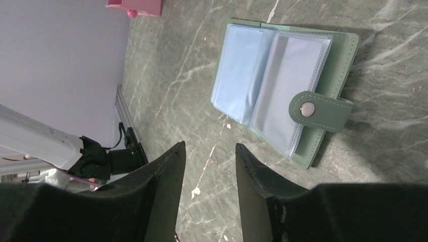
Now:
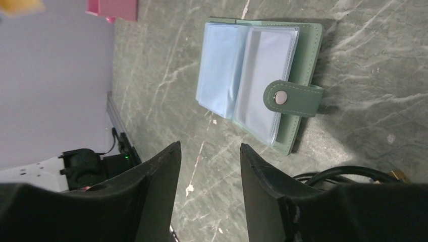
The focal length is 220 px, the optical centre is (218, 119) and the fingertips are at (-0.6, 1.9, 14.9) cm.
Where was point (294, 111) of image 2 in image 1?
[321, 125]
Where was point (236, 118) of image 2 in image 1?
[253, 125]
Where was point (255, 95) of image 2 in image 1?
[276, 103]
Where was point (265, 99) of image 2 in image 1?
[290, 109]
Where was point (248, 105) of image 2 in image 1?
[268, 113]
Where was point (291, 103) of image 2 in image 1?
[318, 116]
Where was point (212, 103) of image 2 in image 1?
[228, 107]
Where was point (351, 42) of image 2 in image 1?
[390, 56]
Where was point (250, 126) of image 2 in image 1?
[267, 135]
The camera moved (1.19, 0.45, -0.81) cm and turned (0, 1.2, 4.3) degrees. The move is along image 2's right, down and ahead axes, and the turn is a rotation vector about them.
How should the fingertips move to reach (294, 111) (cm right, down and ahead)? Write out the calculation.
Same point in image 1: (321, 125)
Lens distortion: small
With the camera's turn undone = (321, 125) rotated by (0, -1.2, -4.3) degrees = (316, 117)
Disparity in x = 316 - 294 = 22 px
Pixels from centre = 316 - 218 = 98 px
Depth = (focal length * move right - pixels from centre * move ahead) / disparity = (220 * 1.19 - 98 * (-0.81)) / 22 = (261.8 - (-79.38)) / 22 = 341.18 / 22 = 15.5 cm
Right of the camera = (x - centre x) * depth / focal length = (294 - 218) * 15.5 / 220 = 5.4 cm
Down from the camera = (y - centre y) * depth / focal length = (111 - 119) * 15.5 / 220 = -0.6 cm
Offset = (right, down, depth) - fingertips = (5.4, -0.6, 15.5) - (-0.6, 1.9, 14.9) = (6.0, -2.5, 0.6) cm
Between the fingers? no
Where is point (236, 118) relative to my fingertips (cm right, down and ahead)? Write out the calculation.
Same point in image 1: (253, 125)
Lens distortion: small
With the camera's turn undone = (253, 125) rotated by (0, -1.2, -4.3) degrees = (249, 123)
Disparity in x = 249 - 236 = 13 px
Pixels from centre = 249 - 218 = 31 px
Depth = (focal length * move right - pixels from centre * move ahead) / disparity = (220 * 1.19 - 31 * (-0.81)) / 13 = (261.8 - (-25.11)) / 13 = 286.91 / 13 = 22.1 cm
Right of the camera = (x - centre x) * depth / focal length = (236 - 218) * 22.1 / 220 = 1.8 cm
Down from the camera = (y - centre y) * depth / focal length = (118 - 119) * 22.1 / 220 = -0.1 cm
Offset = (right, down, depth) - fingertips = (1.8, -0.1, 22.1) - (-0.6, 1.9, 14.9) = (2.4, -2.0, 7.2) cm
Between the fingers? no
